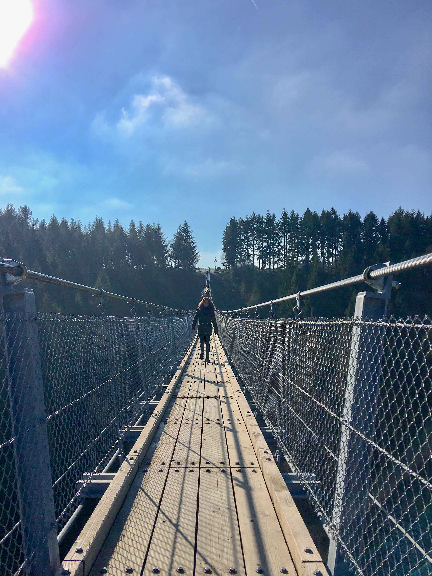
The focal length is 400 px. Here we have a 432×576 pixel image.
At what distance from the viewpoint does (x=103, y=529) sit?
1.94 meters

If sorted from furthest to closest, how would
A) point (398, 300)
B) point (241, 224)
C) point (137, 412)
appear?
point (241, 224) → point (398, 300) → point (137, 412)

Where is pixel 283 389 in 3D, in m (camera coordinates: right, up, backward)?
(0.53, -0.80, -3.19)

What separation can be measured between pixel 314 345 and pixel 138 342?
7.90ft

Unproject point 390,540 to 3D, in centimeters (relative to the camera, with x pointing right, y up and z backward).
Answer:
(80, -116, -185)

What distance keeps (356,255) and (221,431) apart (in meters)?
44.1

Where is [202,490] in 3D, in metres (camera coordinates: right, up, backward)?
(-0.09, -1.26, -2.52)

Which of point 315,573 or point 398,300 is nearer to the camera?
point 315,573

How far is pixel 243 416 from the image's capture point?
4.00 m

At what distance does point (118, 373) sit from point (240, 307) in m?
56.2

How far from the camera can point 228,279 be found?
6706cm

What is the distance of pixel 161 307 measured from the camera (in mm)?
7797

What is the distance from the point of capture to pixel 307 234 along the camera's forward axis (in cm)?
5606

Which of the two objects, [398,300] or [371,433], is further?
[398,300]

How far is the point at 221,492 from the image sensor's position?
8.19 ft

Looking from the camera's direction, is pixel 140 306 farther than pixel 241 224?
No

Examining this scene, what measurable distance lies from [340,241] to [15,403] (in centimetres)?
5461

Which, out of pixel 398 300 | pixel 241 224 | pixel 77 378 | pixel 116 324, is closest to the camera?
pixel 77 378

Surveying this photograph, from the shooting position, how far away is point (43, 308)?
32.1 m

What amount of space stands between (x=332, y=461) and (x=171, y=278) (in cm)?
6014

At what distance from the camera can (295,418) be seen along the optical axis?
279cm

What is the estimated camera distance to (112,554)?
1863 mm

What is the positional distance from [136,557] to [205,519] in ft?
1.53
